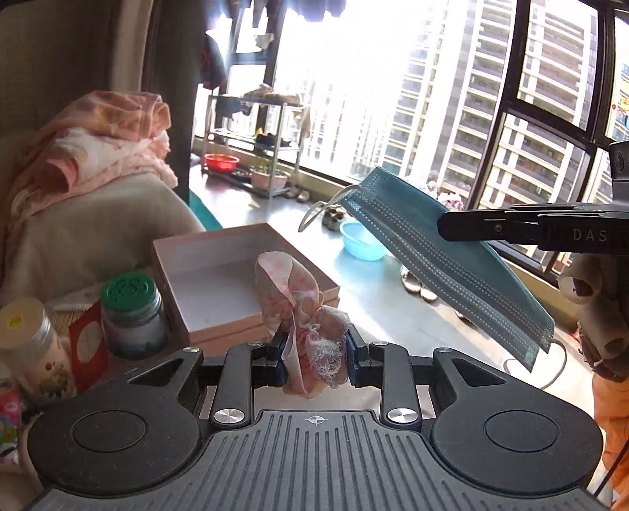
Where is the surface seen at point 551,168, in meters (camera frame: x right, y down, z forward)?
(1.509, -0.592, 1.367)

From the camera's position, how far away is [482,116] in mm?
1585

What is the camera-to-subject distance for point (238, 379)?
7.7 centimetres

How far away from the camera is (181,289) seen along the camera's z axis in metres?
0.39

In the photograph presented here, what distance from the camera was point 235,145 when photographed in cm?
274.8

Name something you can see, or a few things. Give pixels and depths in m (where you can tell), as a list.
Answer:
- green-lidded jar [131, 315]: 0.242 m
- open pink box [219, 275]: 0.432 m
- red packet [88, 346]: 0.235 m
- mask [444, 260]
- cream-lidded jar [31, 350]

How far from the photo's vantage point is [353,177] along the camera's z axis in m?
2.32

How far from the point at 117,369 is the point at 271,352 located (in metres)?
0.26

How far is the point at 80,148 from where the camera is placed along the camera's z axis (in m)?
0.28

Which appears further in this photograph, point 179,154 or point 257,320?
point 179,154

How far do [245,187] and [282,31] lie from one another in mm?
1511

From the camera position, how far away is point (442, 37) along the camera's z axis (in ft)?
4.92

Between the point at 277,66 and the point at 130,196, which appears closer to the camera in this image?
the point at 130,196

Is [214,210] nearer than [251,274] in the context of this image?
No

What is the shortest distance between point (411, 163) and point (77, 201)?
2.13m

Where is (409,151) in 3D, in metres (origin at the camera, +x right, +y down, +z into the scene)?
(0.694, -0.816, 2.021)

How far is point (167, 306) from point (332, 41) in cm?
249.7

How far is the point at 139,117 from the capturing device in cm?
37.9
